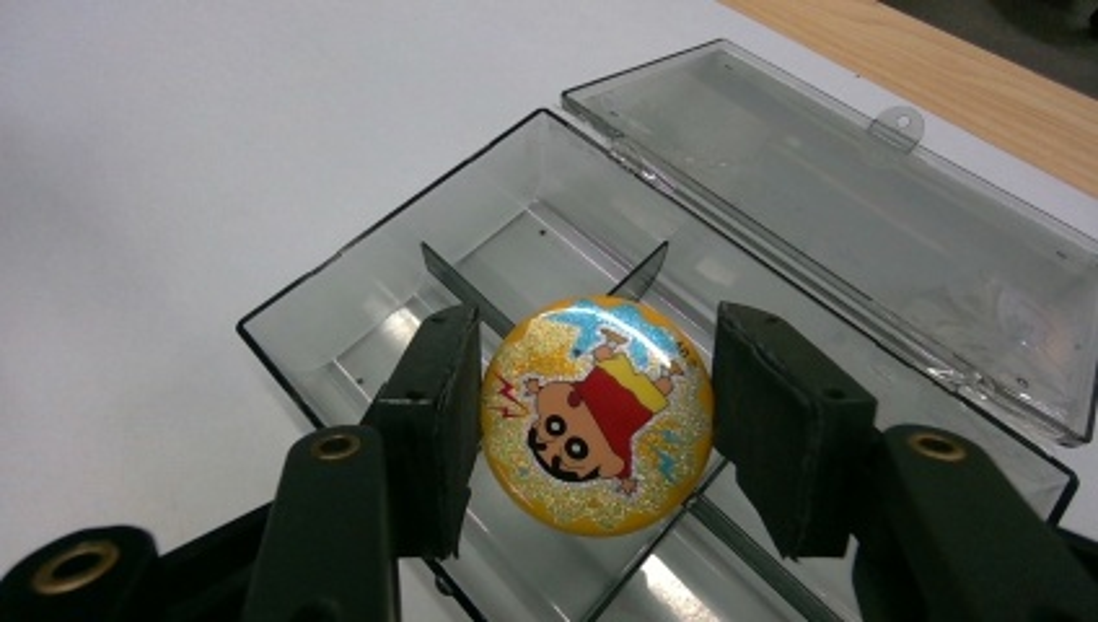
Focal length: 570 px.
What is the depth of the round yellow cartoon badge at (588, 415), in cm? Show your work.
Actual size ~ 3.7 cm
Endpoints: (482, 415), (710, 415)
Size in pixels = 710 - 482 = 228 px
Depth = focal length * actual size / size in pixels = 570 * 3.7 / 228 = 9.2 cm
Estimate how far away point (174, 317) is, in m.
0.21
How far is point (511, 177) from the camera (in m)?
0.21
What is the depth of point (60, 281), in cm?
21.7
